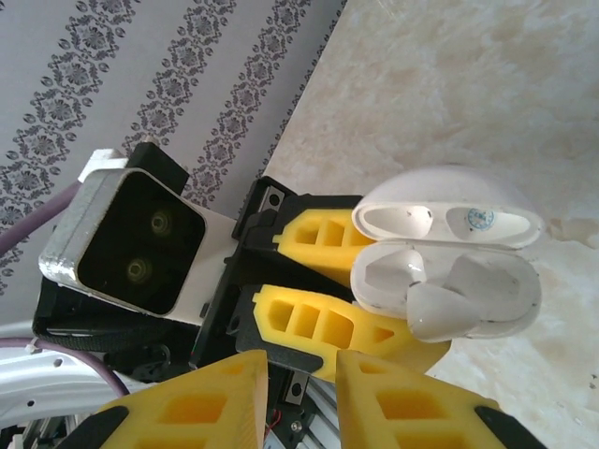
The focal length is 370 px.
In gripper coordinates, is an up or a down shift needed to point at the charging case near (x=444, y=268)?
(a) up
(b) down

(a) up

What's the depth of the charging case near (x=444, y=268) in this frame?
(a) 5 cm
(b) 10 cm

(b) 10 cm

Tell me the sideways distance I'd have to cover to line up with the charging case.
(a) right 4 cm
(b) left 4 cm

(a) right 4 cm

